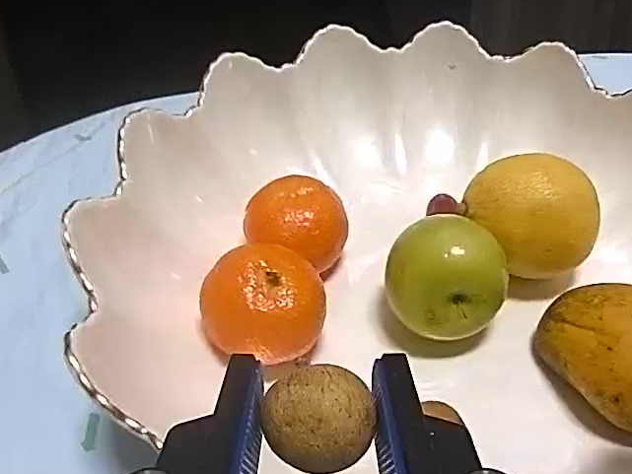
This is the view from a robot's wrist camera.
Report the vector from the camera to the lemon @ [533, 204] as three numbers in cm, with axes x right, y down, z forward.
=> (8.7, -0.5, 23.2)
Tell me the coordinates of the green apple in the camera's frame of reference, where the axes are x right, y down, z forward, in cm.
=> (4.7, 2.1, 21.6)
